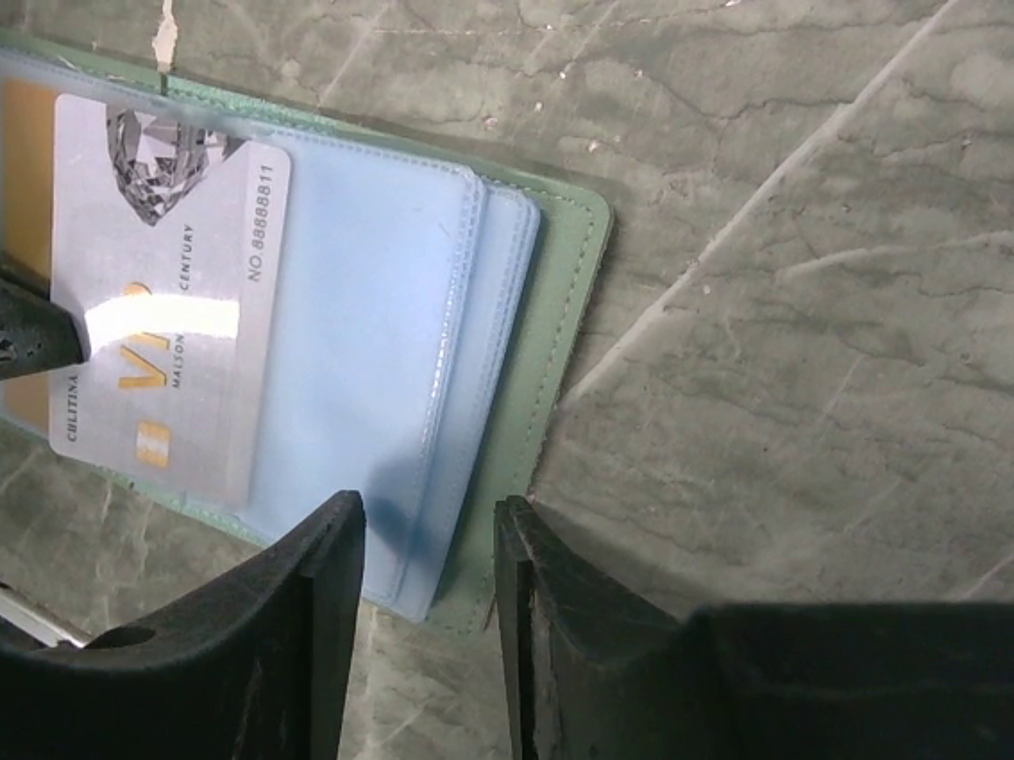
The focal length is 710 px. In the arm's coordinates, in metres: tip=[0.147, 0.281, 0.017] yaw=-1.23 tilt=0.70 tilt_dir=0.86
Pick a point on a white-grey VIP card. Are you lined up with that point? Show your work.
White-grey VIP card: at (165, 295)
Going straight down, the gripper lands at: (441, 502)
Gap right in the picture ≈ -0.065 m
Gap up in the picture ≈ 0.041 m
Picture right, in the arm's axes = (cos(yaw), sin(yaw)) = (cos(-1.23), sin(-1.23)) = (0.334, -0.942)
Picture up, in the arm's axes = (-sin(yaw), cos(yaw)) = (0.942, 0.334)
Move = gap right × picture right + gap up × picture up = -0.065 × (0.334, -0.942) + 0.041 × (0.942, 0.334) = (0.017, 0.075) m
Goal = tip + move = (0.147, 0.281) + (0.017, 0.075) = (0.164, 0.356) m
Length of the move = √(0.017² + 0.075²) = 0.077 m
Lined up (within 0.02 m)? 0.077 ≥ 0.02, so no
